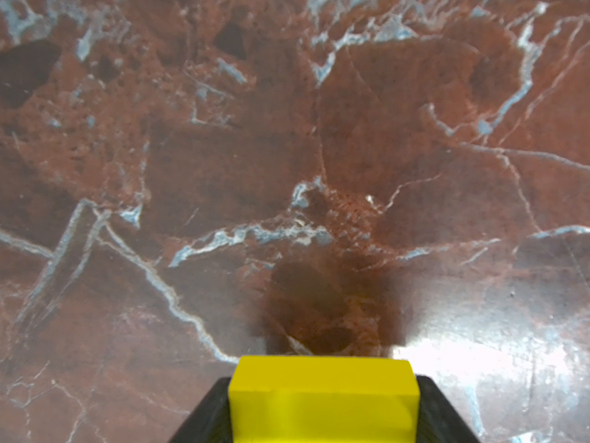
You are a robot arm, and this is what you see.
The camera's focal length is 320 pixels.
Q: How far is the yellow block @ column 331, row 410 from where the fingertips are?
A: About 0.4 inches
